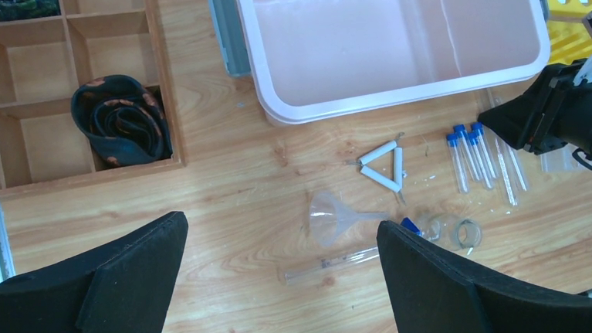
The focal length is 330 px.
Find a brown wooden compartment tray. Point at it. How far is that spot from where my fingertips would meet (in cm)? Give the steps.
Where the fingertips would meet: pixel (279, 221), depth ~ 14.9 cm
Brown wooden compartment tray: pixel (21, 62), depth ~ 37.7 cm
Ahead = object depth - fingertip depth = 37.7 - 14.9 = 22.8 cm
Right of the fingertips ~ -29.7 cm
Down from the fingertips ~ -15.3 cm
Straight-line distance = sqrt(ahead**2 + right**2 + down**2) = sqrt(22.8**2 + (-29.7)**2 + (-15.3)**2) = 40.4 cm
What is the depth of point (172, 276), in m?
0.134
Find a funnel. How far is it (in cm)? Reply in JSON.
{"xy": [333, 216], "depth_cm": 42.5}
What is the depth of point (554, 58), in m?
0.467
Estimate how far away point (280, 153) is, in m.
0.421
